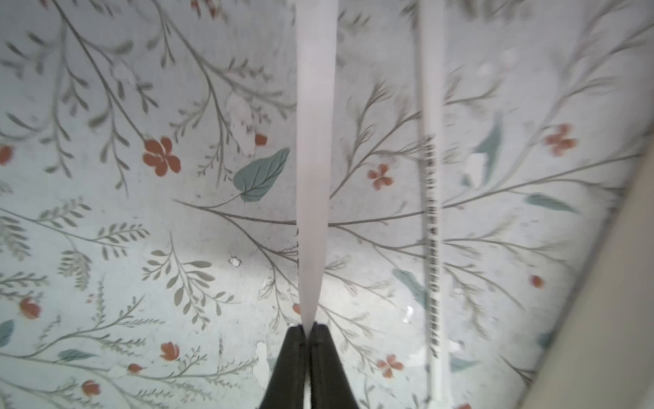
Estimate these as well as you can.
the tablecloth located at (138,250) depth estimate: 11.8 centimetres.
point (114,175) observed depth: 11.1 centimetres.
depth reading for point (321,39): 10.5 centimetres.
